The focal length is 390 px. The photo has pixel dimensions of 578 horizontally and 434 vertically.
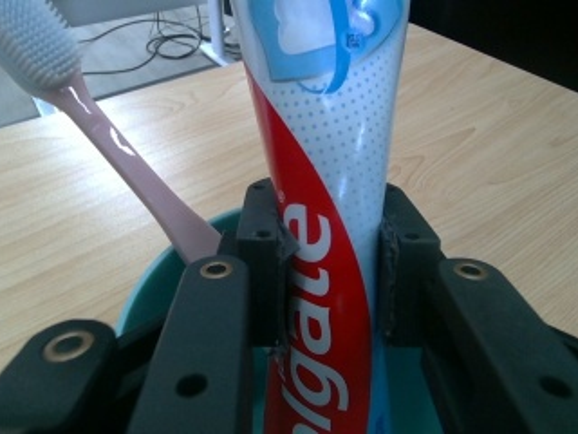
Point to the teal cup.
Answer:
(149, 279)

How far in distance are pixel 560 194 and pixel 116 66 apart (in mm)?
1735

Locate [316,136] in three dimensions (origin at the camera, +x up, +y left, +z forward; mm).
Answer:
(15, -5, 74)

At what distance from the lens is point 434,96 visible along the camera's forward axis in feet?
1.214

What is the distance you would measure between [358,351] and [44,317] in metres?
0.179

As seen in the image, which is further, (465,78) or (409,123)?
(465,78)

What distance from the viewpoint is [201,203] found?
0.846ft

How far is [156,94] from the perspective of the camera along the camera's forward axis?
13.87 inches

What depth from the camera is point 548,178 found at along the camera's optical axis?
0.954ft

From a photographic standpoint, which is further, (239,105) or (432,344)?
(239,105)

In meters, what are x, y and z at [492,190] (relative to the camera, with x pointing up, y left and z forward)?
(0.019, -0.146, 0.278)

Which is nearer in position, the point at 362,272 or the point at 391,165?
the point at 362,272

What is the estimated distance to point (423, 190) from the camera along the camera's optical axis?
27.5 cm

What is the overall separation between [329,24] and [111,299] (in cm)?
18.6

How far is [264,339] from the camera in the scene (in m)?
0.081

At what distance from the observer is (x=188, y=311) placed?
6.3cm

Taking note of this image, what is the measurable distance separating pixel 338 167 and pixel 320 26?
1.00 inches

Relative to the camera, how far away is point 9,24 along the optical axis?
0.085 metres
